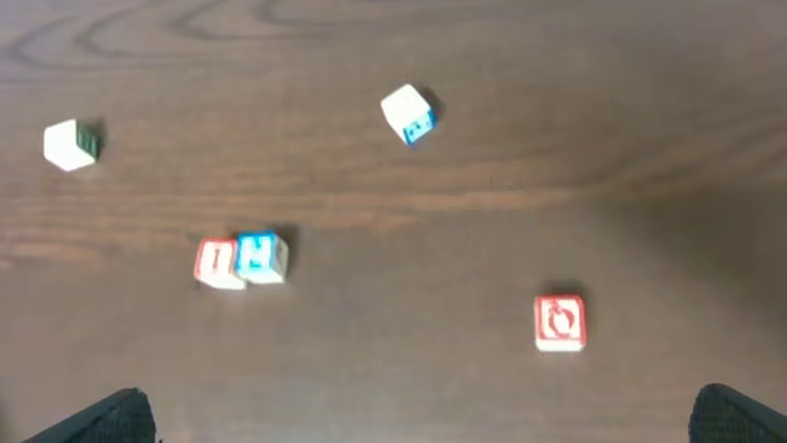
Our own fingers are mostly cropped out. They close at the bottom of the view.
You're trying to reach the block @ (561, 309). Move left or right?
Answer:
Right
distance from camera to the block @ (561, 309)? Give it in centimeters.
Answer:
Approx. 36.9 cm
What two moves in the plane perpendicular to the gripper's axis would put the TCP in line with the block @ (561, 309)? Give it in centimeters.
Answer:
Right: 9.6 cm and down: 13.1 cm
